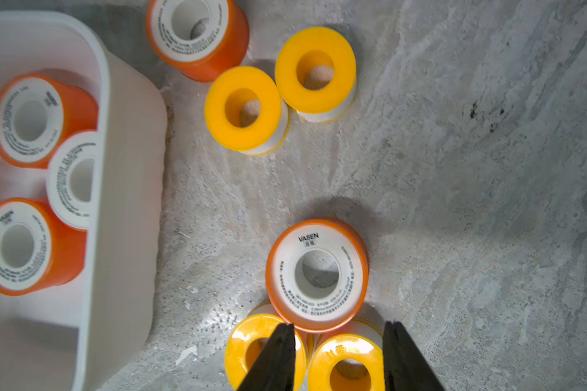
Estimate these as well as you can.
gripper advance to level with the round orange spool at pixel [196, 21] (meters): 0.187
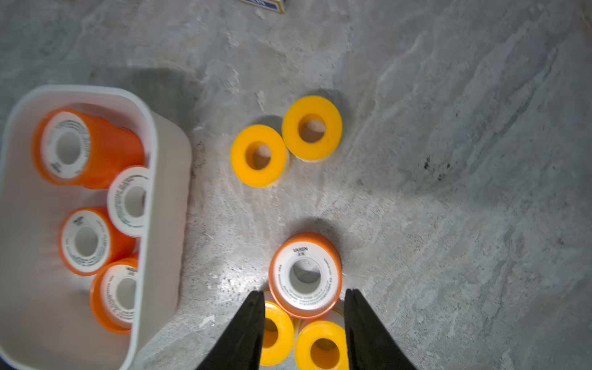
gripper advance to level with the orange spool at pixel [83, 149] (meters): 0.129
